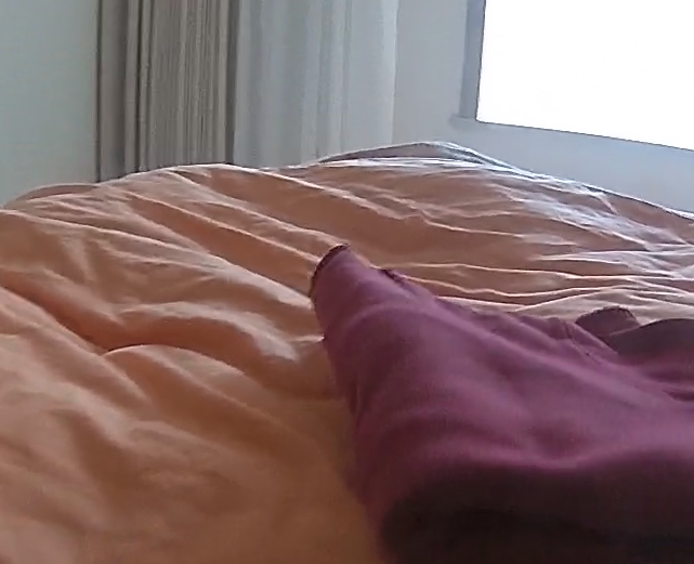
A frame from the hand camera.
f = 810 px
the orange bed at (10, 383) or the folded maroon garment at (584, 437) in front	the folded maroon garment
depth order the spot at pixel (59, 381) vs the spot at pixel (437, 258) - farther	the spot at pixel (437, 258)
viewer distance to the spot at pixel (506, 69)	307.8 centimetres
